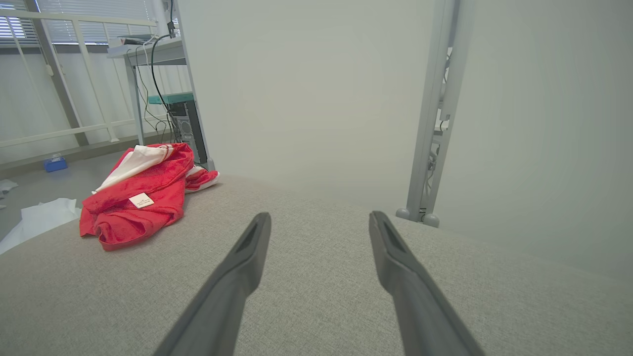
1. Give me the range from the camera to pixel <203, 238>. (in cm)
36.2 cm
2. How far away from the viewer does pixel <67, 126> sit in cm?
242.3 cm
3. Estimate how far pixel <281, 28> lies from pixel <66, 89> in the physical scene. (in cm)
285.1 cm
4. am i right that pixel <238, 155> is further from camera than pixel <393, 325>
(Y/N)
Y
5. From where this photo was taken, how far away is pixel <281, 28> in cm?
71.3 cm
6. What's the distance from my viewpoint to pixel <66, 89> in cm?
227.4 cm
